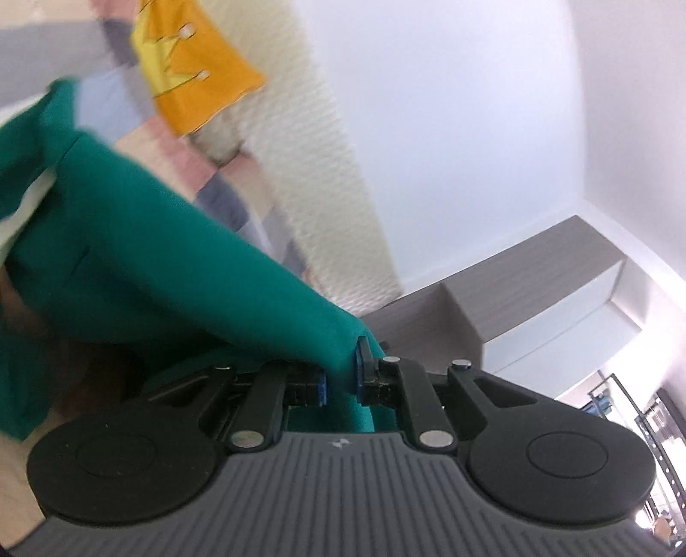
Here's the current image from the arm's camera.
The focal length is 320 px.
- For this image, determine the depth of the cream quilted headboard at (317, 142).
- Approx. 47.2 in
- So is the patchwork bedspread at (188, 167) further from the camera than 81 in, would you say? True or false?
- False
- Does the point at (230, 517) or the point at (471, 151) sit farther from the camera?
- The point at (471, 151)
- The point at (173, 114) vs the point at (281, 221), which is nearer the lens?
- The point at (173, 114)
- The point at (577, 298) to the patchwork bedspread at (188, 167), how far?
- Approx. 77.9 in
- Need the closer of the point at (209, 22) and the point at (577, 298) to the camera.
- The point at (209, 22)
